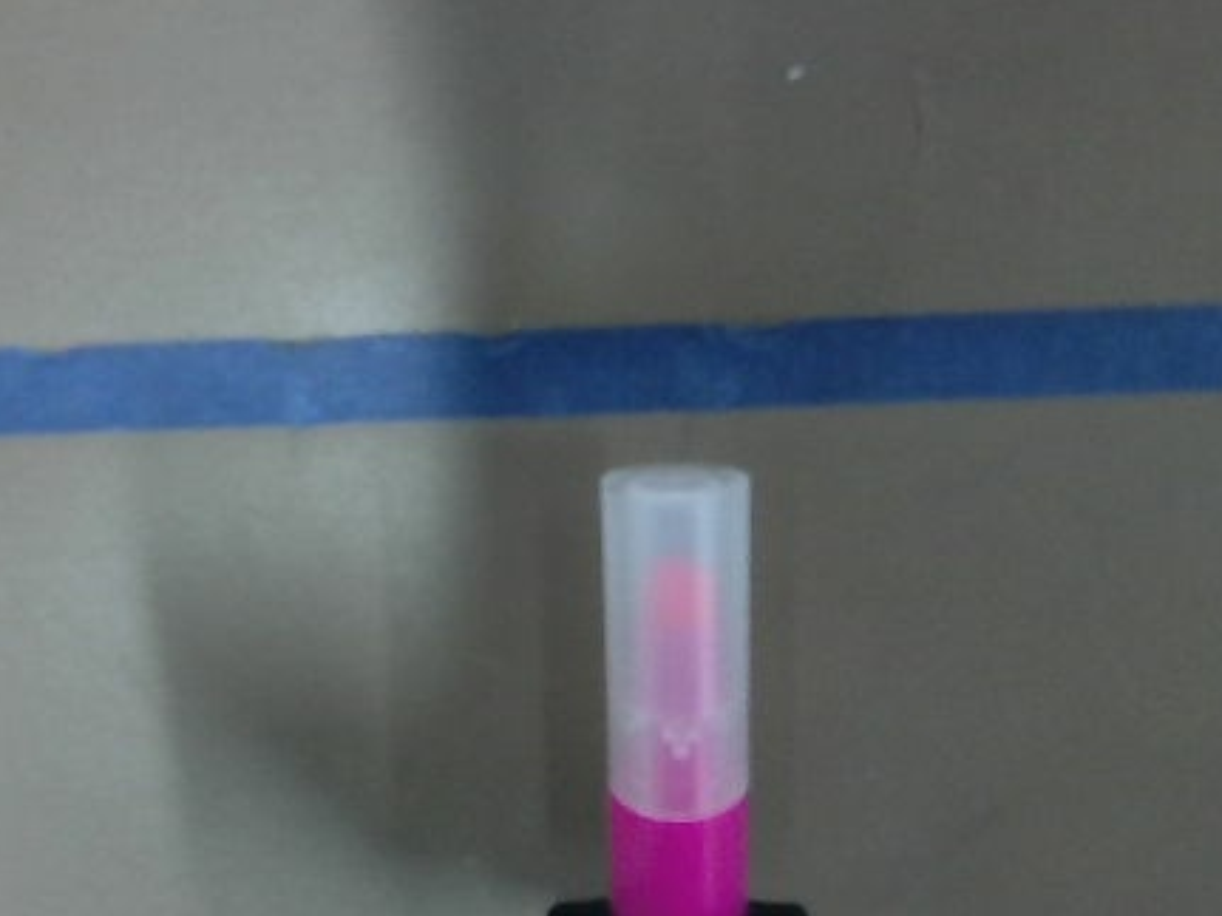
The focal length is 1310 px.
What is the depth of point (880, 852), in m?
0.166
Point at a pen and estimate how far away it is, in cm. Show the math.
Position in the image: (676, 523)
Edge pixels: (613, 828), (747, 828)
Span in pixels = 747 - 613 = 134 px
Real span ≈ 1.5 cm
Depth = focal length · real span / span in pixels = 1310 · 1.5 / 134 = 14.7 cm
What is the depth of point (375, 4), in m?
0.140
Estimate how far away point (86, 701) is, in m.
0.158
